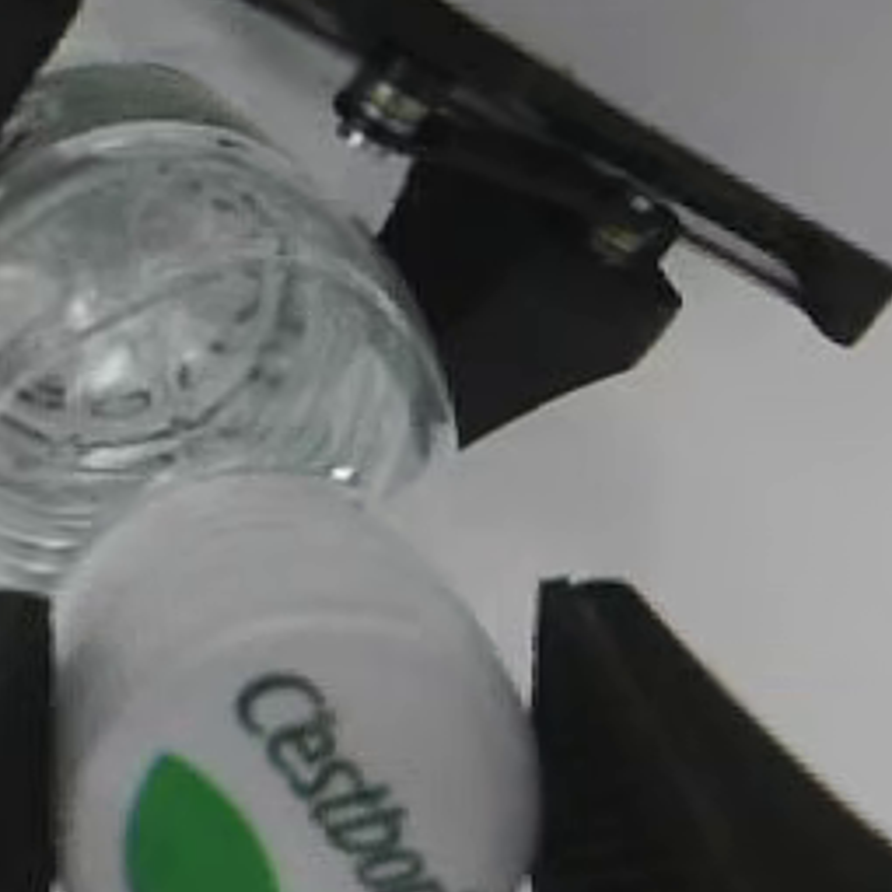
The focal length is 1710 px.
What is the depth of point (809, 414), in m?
0.309
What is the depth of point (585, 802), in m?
0.106
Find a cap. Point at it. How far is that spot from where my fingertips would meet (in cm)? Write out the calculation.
Where the fingertips would meet: pixel (307, 722), depth ≈ 12.1 cm
Cap: pixel (288, 806), depth ≈ 10.2 cm
Ahead = object depth − fingertip depth = 10.2 − 12.1 = -1.9 cm
Right of the fingertips ≈ -0.1 cm
Down from the fingertips ≈ 0.1 cm
Total distance = √(ahead² + right² + down²) = √((-1.9)² + (-0.1)² + 0.1²) = 1.9 cm
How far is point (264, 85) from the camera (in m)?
0.272
